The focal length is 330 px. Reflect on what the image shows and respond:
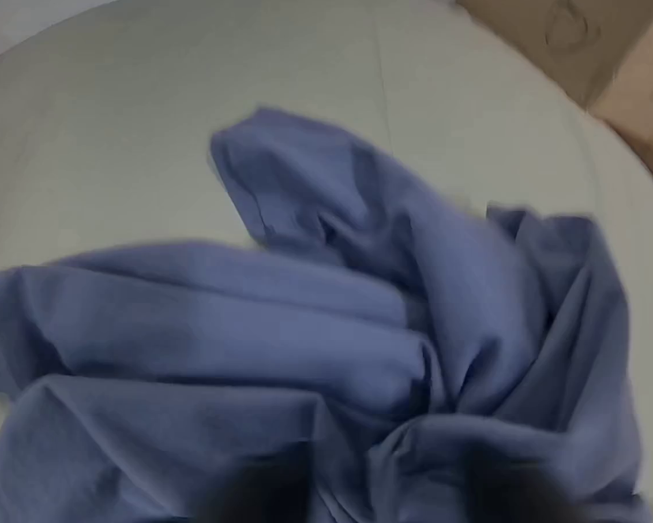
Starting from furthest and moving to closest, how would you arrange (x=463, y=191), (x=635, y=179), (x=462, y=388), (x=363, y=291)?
1. (x=635, y=179)
2. (x=463, y=191)
3. (x=363, y=291)
4. (x=462, y=388)

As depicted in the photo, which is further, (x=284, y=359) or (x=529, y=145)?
(x=529, y=145)

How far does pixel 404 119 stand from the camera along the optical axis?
10.45 inches

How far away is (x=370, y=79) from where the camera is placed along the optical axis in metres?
0.301

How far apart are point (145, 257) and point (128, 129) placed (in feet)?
0.505

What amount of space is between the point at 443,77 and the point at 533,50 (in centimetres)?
39.7

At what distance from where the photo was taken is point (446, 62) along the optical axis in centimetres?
36.8

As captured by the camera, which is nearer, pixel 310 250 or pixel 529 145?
pixel 310 250

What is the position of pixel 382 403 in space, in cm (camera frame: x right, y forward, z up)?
(2.1, 12.3, -5.7)

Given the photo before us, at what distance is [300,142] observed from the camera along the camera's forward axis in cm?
18.8

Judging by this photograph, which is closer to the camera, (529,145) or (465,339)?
(465,339)

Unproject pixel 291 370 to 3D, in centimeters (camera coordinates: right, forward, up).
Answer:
(-1.5, 12.5, -4.3)

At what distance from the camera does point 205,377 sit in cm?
12.3

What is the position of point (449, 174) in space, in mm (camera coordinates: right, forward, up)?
(91, 233, 69)

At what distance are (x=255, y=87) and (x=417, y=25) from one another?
0.374 meters

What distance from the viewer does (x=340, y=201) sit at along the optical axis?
166 millimetres

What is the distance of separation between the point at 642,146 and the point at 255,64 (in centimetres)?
70.8

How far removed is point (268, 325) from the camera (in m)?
0.130

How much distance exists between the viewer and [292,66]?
0.977 feet

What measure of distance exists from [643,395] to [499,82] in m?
0.414

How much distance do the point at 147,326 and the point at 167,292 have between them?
0.055 feet

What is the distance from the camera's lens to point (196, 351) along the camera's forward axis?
12.5 cm

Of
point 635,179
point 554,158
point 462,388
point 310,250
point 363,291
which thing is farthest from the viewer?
point 635,179
